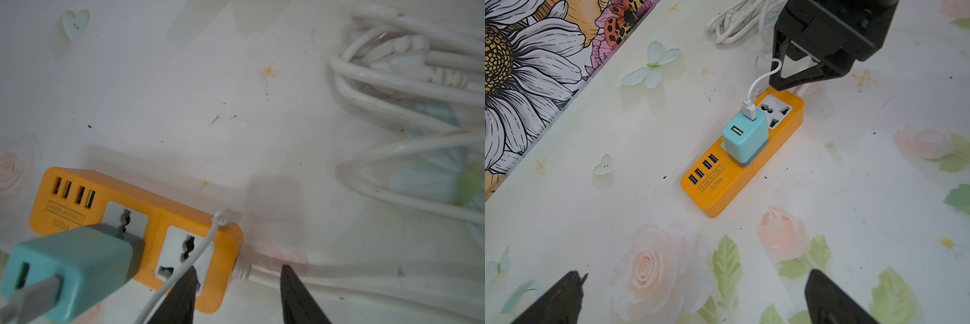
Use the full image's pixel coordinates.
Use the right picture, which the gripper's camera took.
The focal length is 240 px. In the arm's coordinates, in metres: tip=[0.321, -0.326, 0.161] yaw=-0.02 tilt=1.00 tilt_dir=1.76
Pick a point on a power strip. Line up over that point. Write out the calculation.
Power strip: at (709, 192)
Where the gripper would land: (749, 287)
Offset right in the image: about -0.029 m
Offset up in the image: about 0.083 m
Image right, in the arm's axes = (cos(yaw), sin(yaw)) = (cos(-0.02), sin(-0.02)) = (1.000, -0.020)
Image up, in the arm's axes = (-sin(yaw), cos(yaw)) = (0.020, 1.000)
Move = offset right * image right + offset up * image up = -0.029 * (1.000, -0.020) + 0.083 * (0.020, 1.000) = (-0.027, 0.084) m
Target = tip + move = (0.321, -0.326) + (-0.027, 0.084) = (0.294, -0.242) m
Distance to move = sqrt((-0.027)^2 + 0.084^2) = 0.088 m
Lined up before moving (within 0.02 m)? 0.088 >= 0.02, so no
